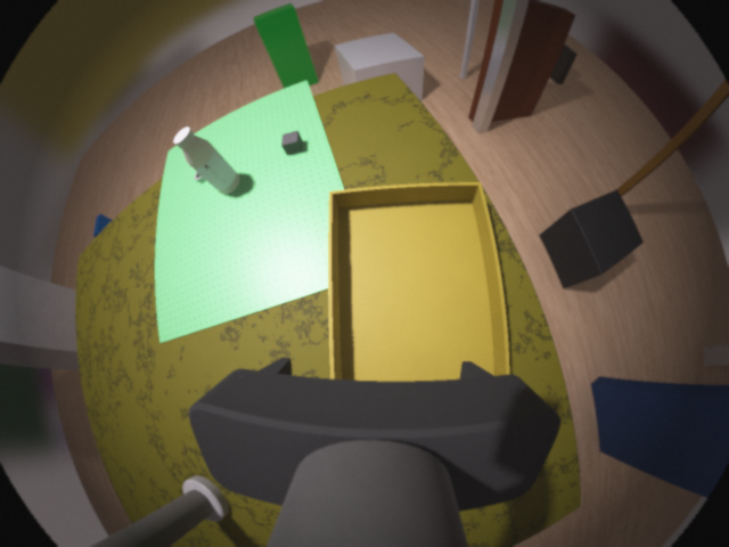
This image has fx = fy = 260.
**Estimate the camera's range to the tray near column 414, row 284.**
12.2 in

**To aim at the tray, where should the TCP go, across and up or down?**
1.8 in right, then 1.4 in up

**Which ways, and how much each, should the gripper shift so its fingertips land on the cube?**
5.3 in left, then 9.9 in up, then 8.8 in forward

